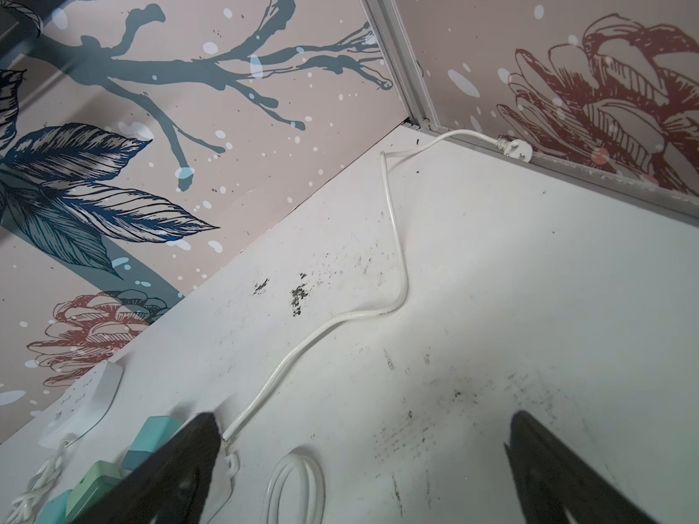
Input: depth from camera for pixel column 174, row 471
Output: 7.6 centimeters.
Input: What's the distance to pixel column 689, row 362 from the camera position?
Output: 14.8 centimeters.
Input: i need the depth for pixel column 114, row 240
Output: 52.9 centimeters.
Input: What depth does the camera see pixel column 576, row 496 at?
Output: 6.3 centimeters.
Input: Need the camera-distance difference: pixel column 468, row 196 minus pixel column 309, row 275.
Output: -7.2 centimeters.
